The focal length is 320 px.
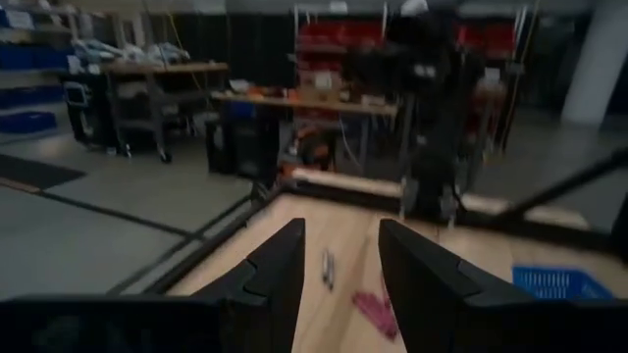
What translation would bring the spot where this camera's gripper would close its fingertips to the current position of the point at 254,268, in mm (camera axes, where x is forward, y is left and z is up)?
(-40, 24, 0)

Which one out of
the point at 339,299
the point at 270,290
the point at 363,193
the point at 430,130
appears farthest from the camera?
the point at 363,193

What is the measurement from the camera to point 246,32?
4179mm

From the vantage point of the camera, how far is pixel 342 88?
296.3 cm

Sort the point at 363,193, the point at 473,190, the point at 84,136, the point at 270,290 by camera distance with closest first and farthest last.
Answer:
1. the point at 270,290
2. the point at 363,193
3. the point at 473,190
4. the point at 84,136

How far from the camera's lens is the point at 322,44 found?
4096mm

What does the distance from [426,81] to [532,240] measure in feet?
1.531

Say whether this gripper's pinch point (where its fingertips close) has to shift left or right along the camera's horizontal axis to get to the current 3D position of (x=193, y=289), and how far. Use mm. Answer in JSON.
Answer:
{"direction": "left", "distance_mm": 200}

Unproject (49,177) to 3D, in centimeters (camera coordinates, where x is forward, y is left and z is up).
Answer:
(297.5, 252.1, 1.4)

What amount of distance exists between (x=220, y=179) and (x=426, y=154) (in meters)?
2.700

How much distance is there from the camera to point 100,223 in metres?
2.267

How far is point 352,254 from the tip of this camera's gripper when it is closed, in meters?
0.508

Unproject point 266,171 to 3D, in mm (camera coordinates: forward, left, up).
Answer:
(3098, 482, 81)

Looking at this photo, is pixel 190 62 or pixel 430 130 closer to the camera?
pixel 430 130

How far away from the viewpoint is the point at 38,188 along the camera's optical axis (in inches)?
107.94

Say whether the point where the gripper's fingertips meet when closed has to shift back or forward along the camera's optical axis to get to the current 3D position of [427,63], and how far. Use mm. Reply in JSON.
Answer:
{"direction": "forward", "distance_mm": 316}

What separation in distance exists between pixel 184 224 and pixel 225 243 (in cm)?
186.7

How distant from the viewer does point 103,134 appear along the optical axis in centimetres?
358.8

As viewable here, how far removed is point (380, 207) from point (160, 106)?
343.1 cm

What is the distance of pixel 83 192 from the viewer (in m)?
2.719

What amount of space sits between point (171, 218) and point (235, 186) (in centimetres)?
72.6

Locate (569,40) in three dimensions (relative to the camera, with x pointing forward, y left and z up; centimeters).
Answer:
(421.8, -340.4, 186.3)

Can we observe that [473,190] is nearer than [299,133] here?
No

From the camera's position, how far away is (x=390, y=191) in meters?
0.848

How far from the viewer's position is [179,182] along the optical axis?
299.0 centimetres

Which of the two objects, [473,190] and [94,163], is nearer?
[473,190]

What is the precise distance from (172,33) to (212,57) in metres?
0.622
